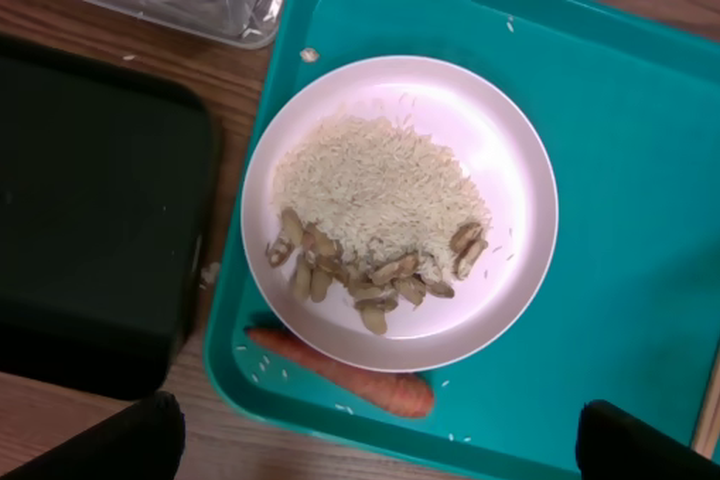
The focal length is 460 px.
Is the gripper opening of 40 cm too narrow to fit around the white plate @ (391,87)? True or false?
False.

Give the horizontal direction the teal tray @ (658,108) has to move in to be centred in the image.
Left.

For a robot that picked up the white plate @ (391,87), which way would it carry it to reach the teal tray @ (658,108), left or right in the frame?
Right.

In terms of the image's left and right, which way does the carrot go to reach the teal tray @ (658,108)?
Right.

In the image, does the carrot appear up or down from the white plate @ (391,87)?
Down.

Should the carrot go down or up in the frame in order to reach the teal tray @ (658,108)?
Up.

